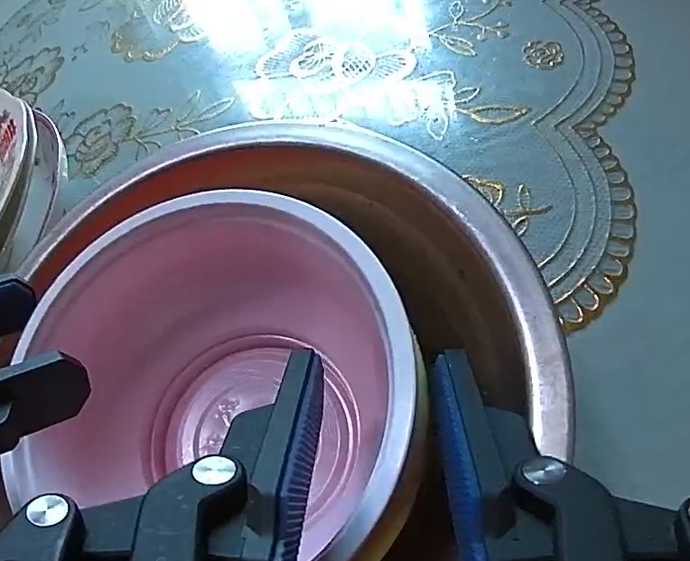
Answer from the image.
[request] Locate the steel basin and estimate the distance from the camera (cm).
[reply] (533, 326), 11 cm
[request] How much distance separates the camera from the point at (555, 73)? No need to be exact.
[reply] It's about 23 cm away.
